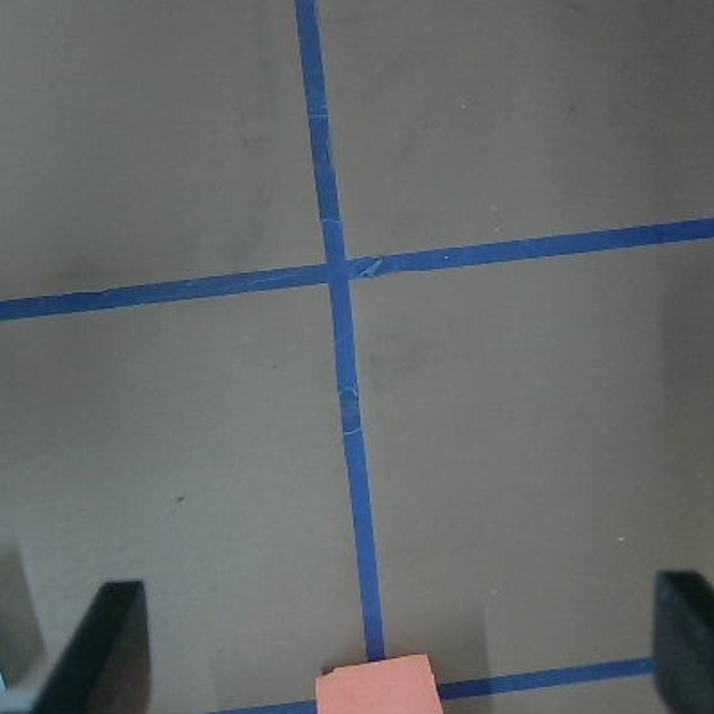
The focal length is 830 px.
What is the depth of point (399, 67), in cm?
40.1
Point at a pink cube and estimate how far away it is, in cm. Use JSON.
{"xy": [395, 689], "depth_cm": 42.3}
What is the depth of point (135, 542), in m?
0.434
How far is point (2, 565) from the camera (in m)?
0.433
